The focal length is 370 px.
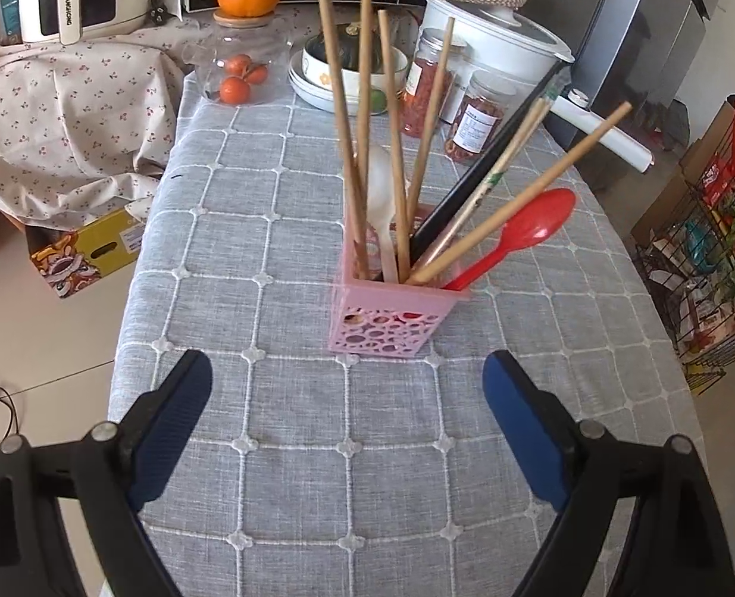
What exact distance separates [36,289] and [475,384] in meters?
0.789

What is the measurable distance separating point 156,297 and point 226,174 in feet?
0.514

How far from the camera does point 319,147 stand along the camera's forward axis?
401mm

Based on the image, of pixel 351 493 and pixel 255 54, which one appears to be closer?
pixel 351 493

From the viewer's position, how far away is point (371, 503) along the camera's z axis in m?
0.222

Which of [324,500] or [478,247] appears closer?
[324,500]

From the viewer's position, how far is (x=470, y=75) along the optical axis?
0.402 metres

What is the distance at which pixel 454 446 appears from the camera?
0.834 feet

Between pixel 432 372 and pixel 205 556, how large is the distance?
21.8 cm

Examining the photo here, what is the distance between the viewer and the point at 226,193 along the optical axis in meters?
0.335

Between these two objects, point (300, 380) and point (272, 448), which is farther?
point (300, 380)

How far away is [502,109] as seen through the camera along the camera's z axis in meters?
0.377

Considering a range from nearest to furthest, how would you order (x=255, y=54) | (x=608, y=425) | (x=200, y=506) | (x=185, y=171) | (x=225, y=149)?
(x=200, y=506) < (x=608, y=425) < (x=185, y=171) < (x=225, y=149) < (x=255, y=54)

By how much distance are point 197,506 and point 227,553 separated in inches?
1.48

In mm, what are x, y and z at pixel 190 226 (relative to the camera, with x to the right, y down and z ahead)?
(-164, -64, 307)

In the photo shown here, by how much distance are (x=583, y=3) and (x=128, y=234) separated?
3.071 ft

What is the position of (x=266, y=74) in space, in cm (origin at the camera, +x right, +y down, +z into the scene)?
(-14.7, -32.7, 44.9)

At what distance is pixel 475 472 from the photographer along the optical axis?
24.5cm

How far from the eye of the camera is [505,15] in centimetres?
37.3

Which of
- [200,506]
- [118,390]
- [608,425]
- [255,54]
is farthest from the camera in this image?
[255,54]

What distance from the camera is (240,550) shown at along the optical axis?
0.184 m

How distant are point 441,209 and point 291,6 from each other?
49.5 cm

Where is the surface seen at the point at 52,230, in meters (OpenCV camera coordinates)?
(-0.545, -0.101, 0.453)
